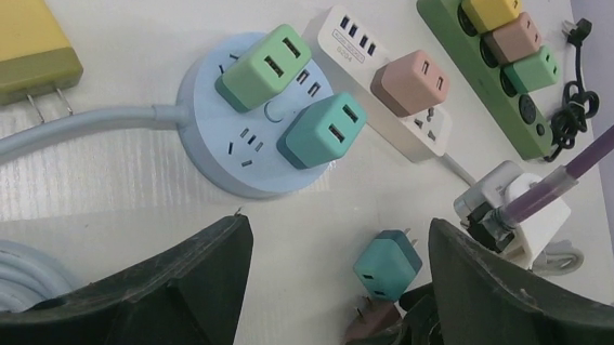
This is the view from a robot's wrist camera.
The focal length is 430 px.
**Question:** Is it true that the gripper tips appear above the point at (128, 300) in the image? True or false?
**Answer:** True.

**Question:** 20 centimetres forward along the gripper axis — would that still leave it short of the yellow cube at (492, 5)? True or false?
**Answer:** True

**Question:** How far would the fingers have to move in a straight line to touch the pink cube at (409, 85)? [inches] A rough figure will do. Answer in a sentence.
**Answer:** The pink cube at (409, 85) lies roughly 7 inches from the fingertips.

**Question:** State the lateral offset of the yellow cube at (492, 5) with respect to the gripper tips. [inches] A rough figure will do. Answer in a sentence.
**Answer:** The lateral shift required before the jaws line up with the yellow cube at (492, 5) is 5 inches to the right.

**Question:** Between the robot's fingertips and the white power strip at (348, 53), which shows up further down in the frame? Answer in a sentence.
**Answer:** The robot's fingertips are further down in the frame.

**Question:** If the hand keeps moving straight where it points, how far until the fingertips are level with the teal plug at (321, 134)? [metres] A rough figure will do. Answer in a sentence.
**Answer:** In the gripper's forward direction, the gap from the tips to the teal plug at (321, 134) measures 0.09 metres.

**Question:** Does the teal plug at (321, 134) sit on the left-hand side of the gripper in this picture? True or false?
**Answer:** True

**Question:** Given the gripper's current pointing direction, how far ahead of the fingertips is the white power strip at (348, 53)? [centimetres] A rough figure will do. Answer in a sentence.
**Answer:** In the pointing direction, the distance still to close between the jaws and the white power strip at (348, 53) is 19 centimetres.

